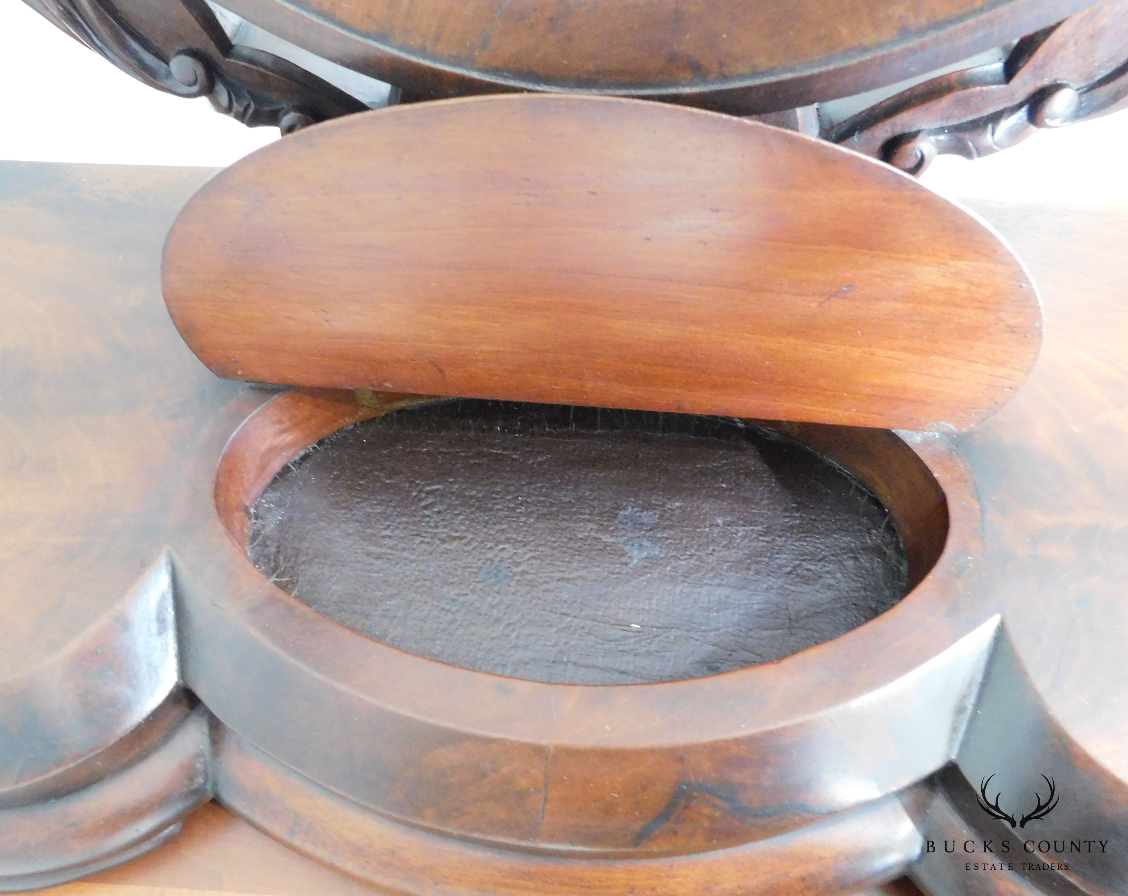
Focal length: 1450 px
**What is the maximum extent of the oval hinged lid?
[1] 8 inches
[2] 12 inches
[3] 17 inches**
2

